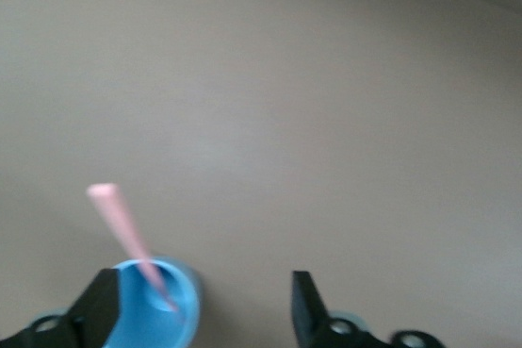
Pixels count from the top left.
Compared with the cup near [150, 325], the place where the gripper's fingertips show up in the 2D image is higher.
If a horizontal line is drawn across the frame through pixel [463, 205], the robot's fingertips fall below it.
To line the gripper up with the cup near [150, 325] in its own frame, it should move 6.2 centimetres to the left and 11.6 centimetres down.
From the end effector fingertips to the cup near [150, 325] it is 20.2 centimetres.
